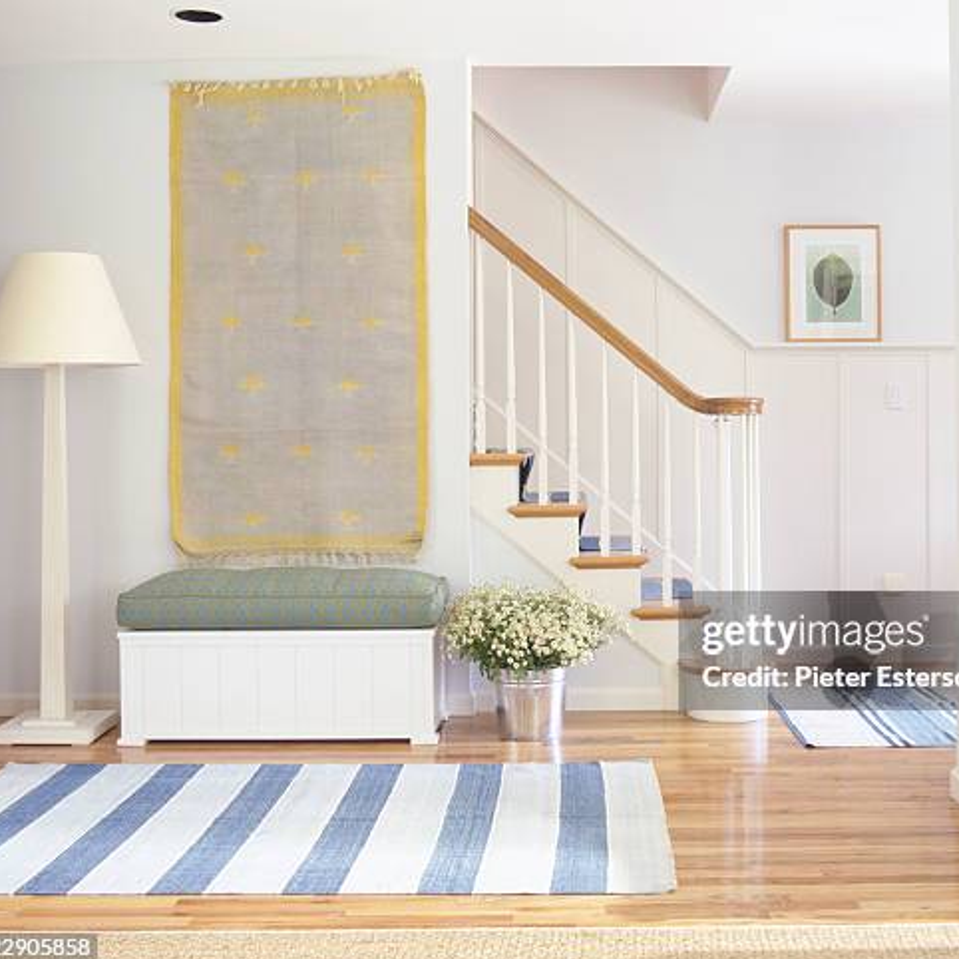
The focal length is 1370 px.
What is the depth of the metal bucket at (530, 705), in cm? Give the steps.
Edges: (530, 671), (530, 742)
Real size ≈ 23.9 cm
Apparent size = 742 − 671 = 71 px
Depth = focal length × real size ÷ apparent size = 1370 × 23.9 ÷ 71 = 461.2 cm
